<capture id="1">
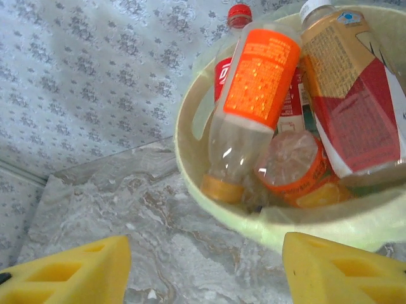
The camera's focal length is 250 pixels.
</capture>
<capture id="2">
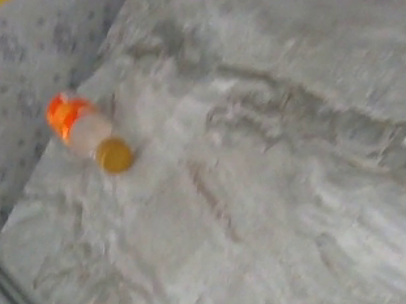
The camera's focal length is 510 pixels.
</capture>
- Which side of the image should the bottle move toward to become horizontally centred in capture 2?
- right
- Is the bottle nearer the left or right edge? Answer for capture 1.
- right
